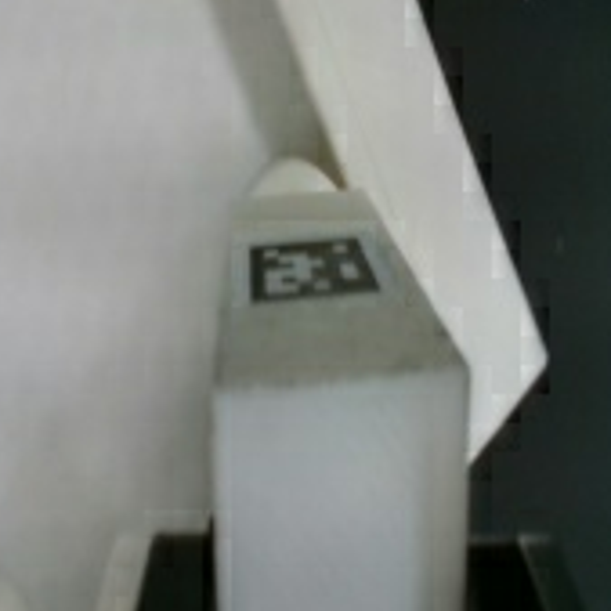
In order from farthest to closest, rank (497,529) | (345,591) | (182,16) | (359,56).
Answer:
(497,529) > (182,16) > (359,56) > (345,591)

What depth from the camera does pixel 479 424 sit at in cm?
14.5

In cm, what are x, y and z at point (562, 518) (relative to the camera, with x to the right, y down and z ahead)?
(7.9, 3.7, 18.0)

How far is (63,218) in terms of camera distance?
159 millimetres

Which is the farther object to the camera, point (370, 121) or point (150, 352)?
point (150, 352)

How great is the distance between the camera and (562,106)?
169 mm

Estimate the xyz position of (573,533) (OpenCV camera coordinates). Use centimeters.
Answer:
(8.3, 4.0, 18.1)

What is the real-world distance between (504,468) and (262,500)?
12.9 centimetres

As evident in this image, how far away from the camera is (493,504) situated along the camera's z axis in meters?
0.178

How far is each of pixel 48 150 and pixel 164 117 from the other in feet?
0.106

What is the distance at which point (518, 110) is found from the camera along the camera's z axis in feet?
0.551

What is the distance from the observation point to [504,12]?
6.50 inches

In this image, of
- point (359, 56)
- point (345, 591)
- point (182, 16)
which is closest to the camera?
point (345, 591)

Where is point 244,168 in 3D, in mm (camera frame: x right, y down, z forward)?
(-17, -22, 160)

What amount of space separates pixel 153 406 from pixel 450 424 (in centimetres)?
11.3

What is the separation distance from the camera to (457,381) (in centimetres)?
6.9

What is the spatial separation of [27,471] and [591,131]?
0.174 m

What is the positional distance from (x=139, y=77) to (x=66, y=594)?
0.286 ft

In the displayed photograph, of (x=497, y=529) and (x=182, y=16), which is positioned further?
(x=497, y=529)

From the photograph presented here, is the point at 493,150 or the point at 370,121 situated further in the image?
the point at 493,150

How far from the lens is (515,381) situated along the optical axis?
145 millimetres

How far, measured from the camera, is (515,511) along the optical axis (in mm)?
179

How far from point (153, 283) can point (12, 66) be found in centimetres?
5.0
